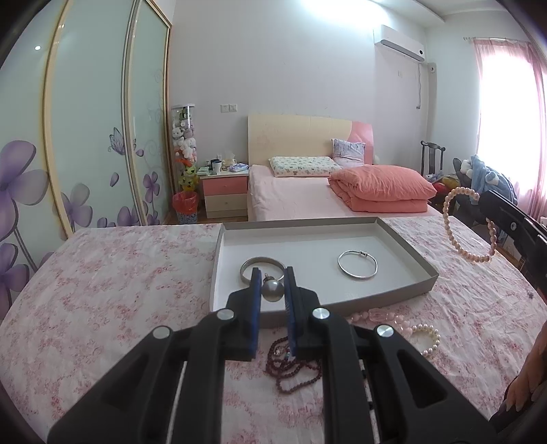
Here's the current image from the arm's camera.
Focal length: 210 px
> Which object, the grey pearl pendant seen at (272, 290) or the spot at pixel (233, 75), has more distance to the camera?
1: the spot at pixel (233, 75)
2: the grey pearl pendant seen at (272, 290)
1
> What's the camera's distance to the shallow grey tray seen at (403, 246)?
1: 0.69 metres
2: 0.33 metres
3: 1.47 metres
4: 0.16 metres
2
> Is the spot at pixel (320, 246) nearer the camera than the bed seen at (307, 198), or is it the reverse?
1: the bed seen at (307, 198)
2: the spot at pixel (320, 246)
2
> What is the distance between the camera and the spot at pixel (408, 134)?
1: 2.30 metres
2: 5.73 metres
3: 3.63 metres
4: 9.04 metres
1
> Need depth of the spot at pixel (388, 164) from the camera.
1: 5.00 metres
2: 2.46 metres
2
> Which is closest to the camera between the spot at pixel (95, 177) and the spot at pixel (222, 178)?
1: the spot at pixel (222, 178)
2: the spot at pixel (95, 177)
2
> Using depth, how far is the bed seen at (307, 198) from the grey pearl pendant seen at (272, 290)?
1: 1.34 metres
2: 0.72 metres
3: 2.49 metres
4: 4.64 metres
1
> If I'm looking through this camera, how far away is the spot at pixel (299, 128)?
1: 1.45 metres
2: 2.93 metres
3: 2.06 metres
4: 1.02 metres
3
